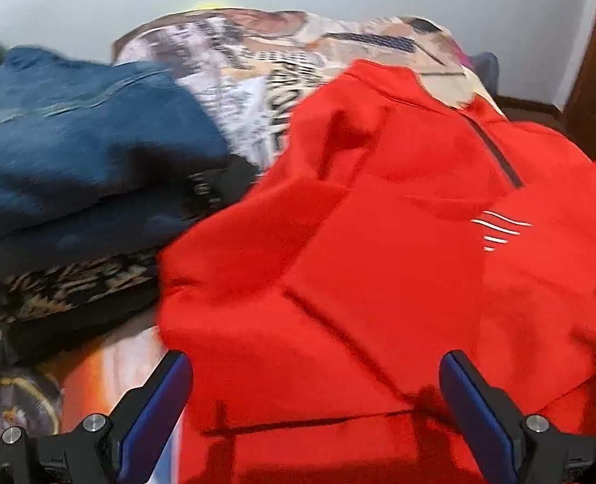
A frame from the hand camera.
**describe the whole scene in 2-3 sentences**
A red garment with a dark zipper and a few short pale stripes is spread out in front of the gripper. To its left is a pile of folded fabric, with blue on top and dark patterned material lower down. Behind them is something covered in newspaper-style print, with a pale wall in the background.

**In terms of distance to the camera, which is greater: the point at (45, 159) or the point at (260, 62)?**
the point at (260, 62)

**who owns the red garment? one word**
Unknown

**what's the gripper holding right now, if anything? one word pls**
Nothing

